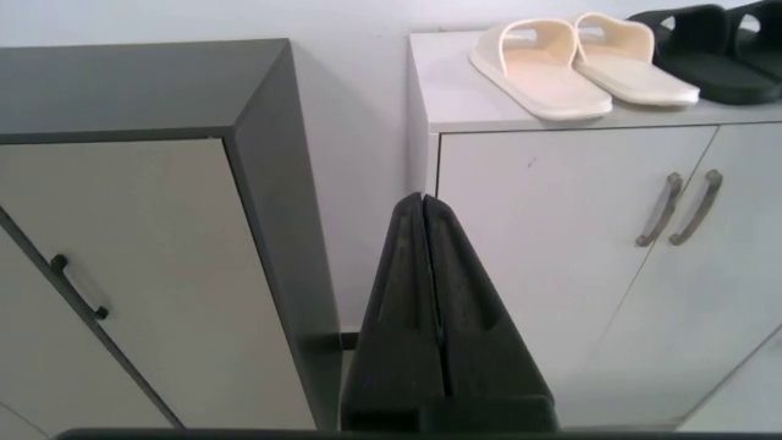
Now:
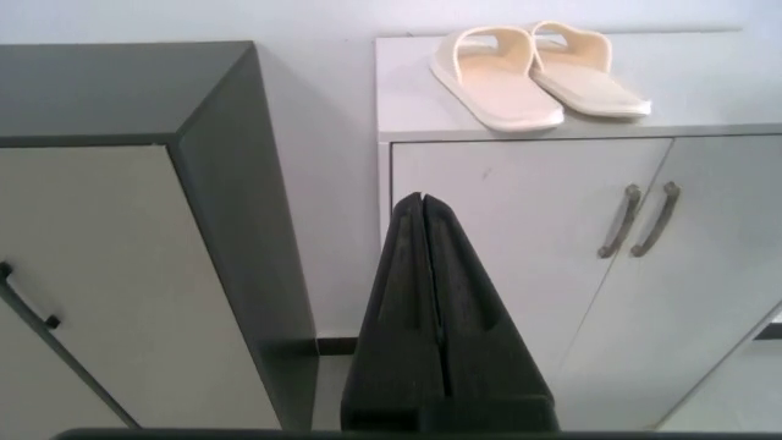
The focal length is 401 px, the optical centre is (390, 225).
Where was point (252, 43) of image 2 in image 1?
[287, 40]
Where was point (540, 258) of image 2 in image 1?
[579, 248]
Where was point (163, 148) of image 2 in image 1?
[219, 141]
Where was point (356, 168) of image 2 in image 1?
[385, 163]
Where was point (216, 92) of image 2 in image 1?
[262, 87]
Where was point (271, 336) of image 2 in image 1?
[306, 329]
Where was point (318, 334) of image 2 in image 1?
[342, 328]
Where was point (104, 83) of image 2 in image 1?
[152, 80]
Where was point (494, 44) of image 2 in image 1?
[532, 37]
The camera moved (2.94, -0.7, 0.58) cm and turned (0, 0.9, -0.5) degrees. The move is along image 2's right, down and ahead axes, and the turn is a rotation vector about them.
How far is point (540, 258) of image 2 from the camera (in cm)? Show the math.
Match in image 1: (579, 248)
Lens distortion: small
Without the rotation = (579, 248) rotated by (0, -0.9, 0.5) degrees = (571, 249)
Parallax in x = 571 - 540 = 31 px
Pixels from centre = 571 - 390 = 181 px
Depth = (focal length * move right - pixels from centre * move ahead) / parallax = (401 * 2.94 - 181 * 0.58) / 31 = (1178.94 - 104.98) / 31 = 1073.96 / 31 = 34.6 cm
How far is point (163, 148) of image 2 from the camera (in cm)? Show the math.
Match in image 1: (219, 141)
Lens distortion: small
Without the rotation = (219, 141) rotated by (0, -0.9, 0.5) degrees = (212, 139)
Parallax in x = 212 - 163 = 49 px
Pixels from centre = 212 - 390 = -178 px
Depth = (focal length * move right - pixels from centre * move ahead) / parallax = (401 * 2.94 - (-178) * 0.58) / 49 = (1178.94 - (-103.24)) / 49 = 1282.18 / 49 = 26.2 cm
